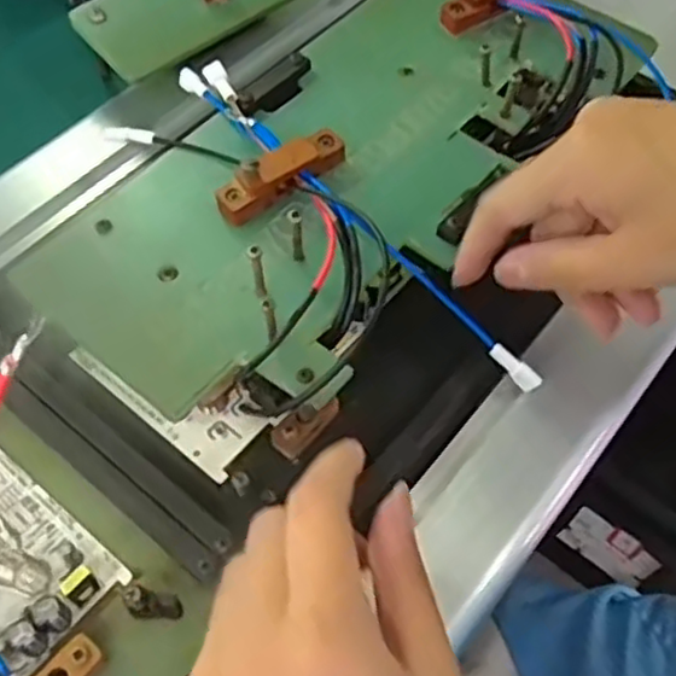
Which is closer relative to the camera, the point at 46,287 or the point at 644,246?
the point at 644,246

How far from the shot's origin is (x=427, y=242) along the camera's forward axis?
32.6 cm

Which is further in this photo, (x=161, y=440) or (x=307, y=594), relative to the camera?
(x=161, y=440)

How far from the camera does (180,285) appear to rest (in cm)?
31.3

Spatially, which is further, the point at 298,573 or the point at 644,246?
the point at 644,246

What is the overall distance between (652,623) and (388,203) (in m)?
0.31

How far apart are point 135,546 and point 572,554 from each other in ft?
2.75

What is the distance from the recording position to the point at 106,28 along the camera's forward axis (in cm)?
39.3

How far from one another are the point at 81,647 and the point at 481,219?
0.21 meters

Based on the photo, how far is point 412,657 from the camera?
229 mm

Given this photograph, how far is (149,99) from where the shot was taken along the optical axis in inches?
15.51

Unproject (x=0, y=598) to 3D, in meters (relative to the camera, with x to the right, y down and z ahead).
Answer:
(-0.122, 0.094, 0.289)

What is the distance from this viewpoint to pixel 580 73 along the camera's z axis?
0.37 metres

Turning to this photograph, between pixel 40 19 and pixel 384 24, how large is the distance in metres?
0.19

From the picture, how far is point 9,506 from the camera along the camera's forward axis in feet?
1.01

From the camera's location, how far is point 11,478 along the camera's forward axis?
0.31m

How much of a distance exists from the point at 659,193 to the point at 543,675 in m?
0.30

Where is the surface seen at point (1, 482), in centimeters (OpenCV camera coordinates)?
(-13.2, 5.7, 31.3)

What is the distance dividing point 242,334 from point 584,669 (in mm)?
292

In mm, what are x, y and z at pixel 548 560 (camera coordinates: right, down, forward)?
(287, 303, 1088)

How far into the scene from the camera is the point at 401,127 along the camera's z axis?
36.2cm

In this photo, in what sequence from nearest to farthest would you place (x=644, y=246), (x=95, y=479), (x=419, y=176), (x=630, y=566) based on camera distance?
(x=644, y=246) → (x=95, y=479) → (x=419, y=176) → (x=630, y=566)

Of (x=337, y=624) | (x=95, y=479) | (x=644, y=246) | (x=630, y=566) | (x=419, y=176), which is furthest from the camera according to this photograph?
(x=630, y=566)
